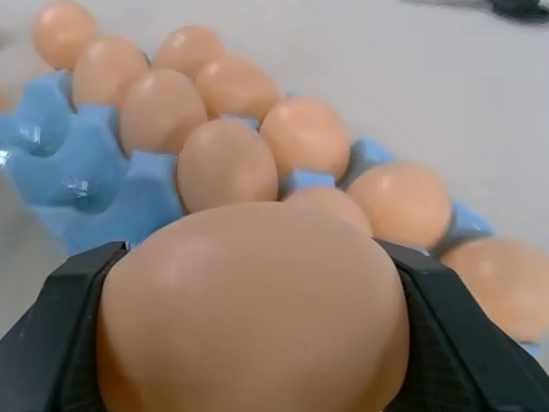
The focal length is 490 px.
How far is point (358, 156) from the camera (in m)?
0.236
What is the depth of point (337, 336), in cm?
6.9
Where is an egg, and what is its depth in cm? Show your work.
Position in the image: (252, 328)
Edge pixels: (98, 364), (404, 301)
Size in pixels = sqrt((404 - 98)^2 + (364 - 301)^2) = 312 px
Actual size: about 4.7 cm
Depth = focal length * actual size / size in pixels = 490 * 4.7 / 312 = 7.4 cm
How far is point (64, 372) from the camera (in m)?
0.061
